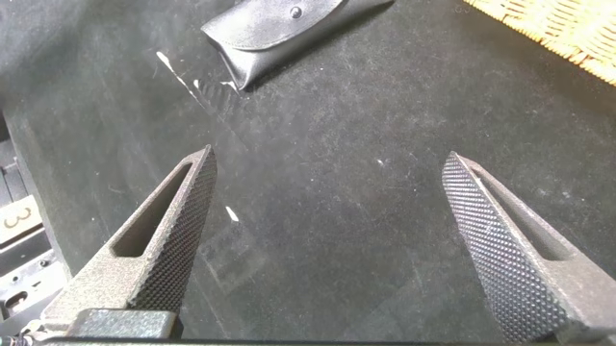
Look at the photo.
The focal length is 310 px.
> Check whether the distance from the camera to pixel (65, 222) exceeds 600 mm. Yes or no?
no
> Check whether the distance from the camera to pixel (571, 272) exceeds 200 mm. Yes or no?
no
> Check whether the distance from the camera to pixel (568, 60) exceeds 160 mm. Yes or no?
yes
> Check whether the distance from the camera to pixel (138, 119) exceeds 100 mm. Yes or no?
yes
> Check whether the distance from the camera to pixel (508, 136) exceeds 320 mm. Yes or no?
no
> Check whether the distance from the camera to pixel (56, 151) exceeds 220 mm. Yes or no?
yes
